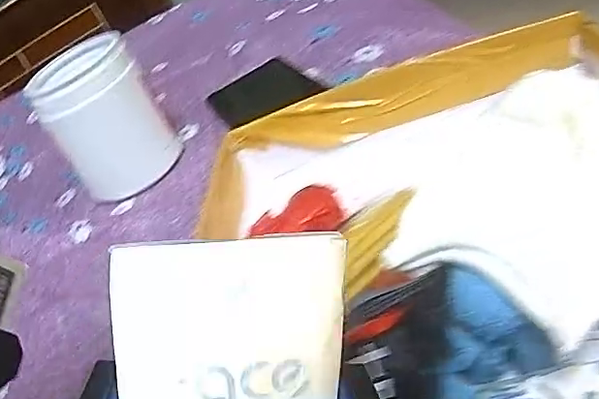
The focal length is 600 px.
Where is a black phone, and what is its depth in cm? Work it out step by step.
Location: (276, 83)
Edge pixels: (214, 110), (304, 73)
Size in the image = sqrt((304 - 214)^2 + (110 - 73)^2) = 97 px
Actual size ≈ 8.1 cm
Depth = focal length * actual size / size in the image = 600 * 8.1 / 97 = 50.1 cm
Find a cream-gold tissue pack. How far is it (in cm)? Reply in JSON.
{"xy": [228, 333], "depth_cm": 11.4}
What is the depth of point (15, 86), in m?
1.31
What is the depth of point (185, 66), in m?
0.63
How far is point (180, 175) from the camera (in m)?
0.45
